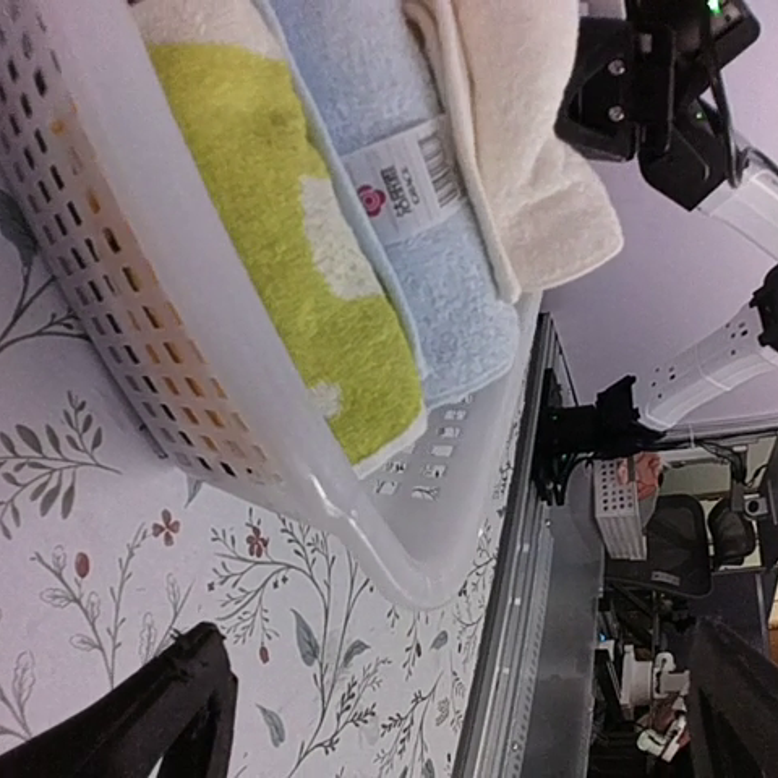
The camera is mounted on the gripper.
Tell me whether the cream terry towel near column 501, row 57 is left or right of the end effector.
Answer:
right
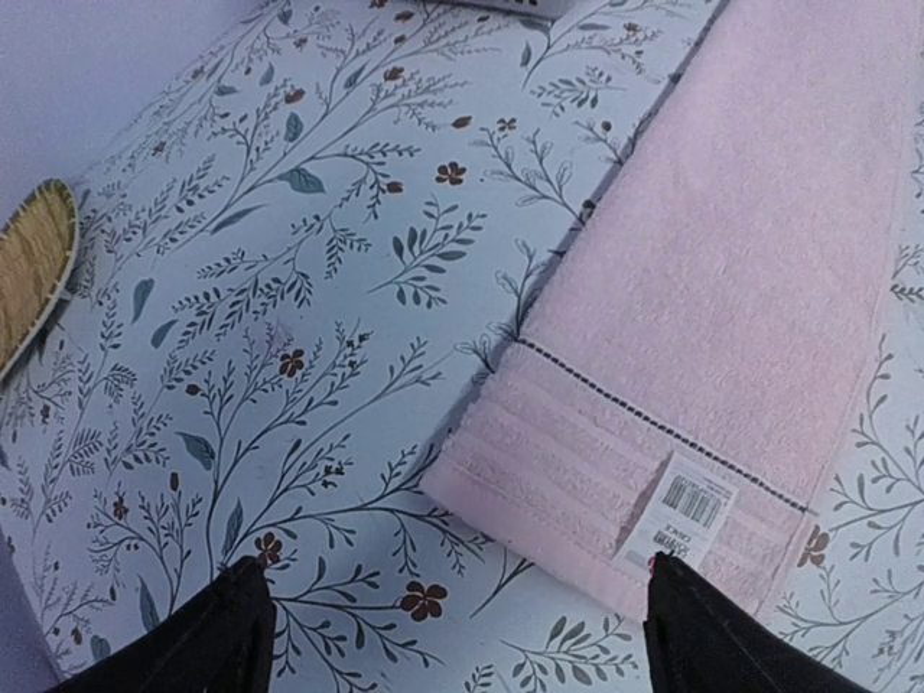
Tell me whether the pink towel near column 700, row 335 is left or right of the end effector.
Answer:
right
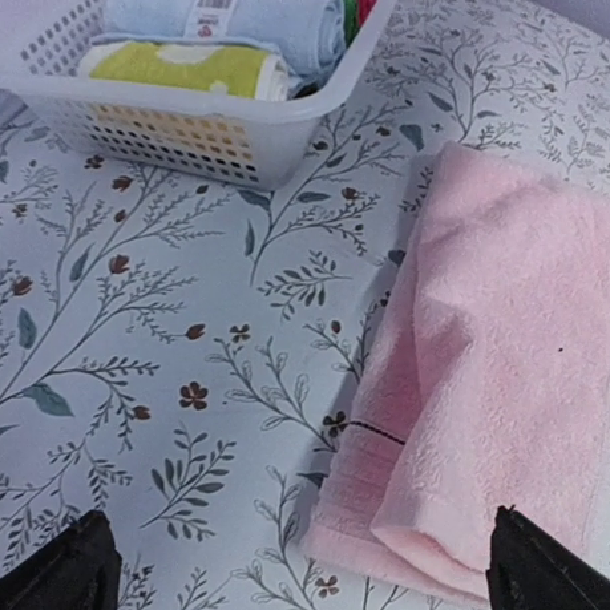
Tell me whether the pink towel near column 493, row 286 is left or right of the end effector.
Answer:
right
